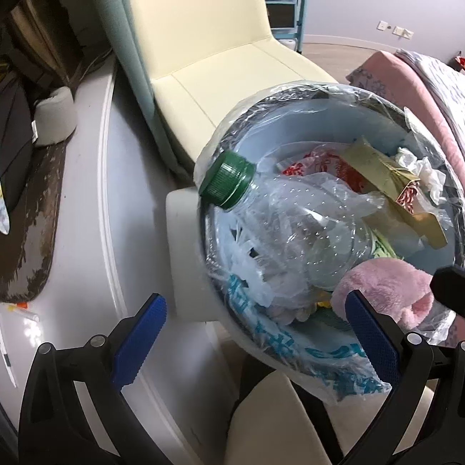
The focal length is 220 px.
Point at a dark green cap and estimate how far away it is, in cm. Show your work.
Position in the image: (228, 178)
Edge pixels: (212, 203), (242, 156)
Span in pixels = √((242 - 212)² + (203 - 156)²) = 56 px
Physical span ≈ 2.9 cm
Distance = focal length · physical span / span in pixels = 220 · 2.9 / 56 = 11.4 cm
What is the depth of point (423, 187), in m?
0.145
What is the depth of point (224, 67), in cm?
45.6
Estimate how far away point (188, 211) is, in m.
0.451
